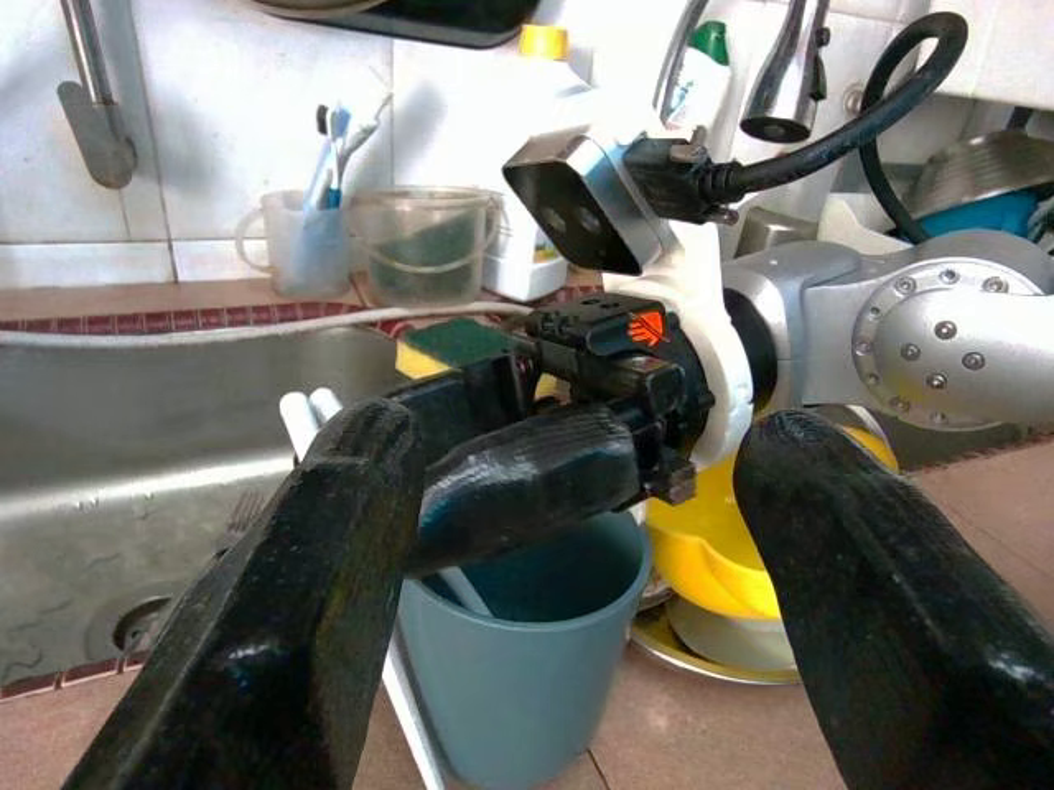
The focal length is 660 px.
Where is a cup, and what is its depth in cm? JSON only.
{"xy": [514, 682], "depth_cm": 20.2}
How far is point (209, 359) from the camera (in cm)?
52.5
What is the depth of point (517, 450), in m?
0.154
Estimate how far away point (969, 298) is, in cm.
19.5
